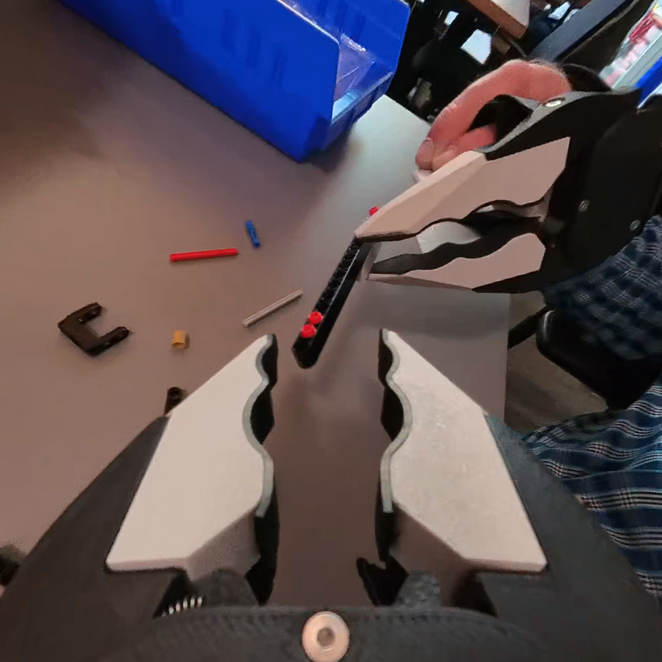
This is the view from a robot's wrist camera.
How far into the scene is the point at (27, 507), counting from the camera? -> 0.152 meters.
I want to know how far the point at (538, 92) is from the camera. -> 0.214 meters.
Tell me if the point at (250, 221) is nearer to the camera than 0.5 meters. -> Yes.
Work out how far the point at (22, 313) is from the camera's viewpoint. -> 0.202 meters.
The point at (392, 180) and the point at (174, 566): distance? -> 0.449 meters.
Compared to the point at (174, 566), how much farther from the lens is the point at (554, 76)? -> 0.156 meters.
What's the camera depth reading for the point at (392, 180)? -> 0.448 meters.
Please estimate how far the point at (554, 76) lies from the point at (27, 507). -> 0.325 meters.
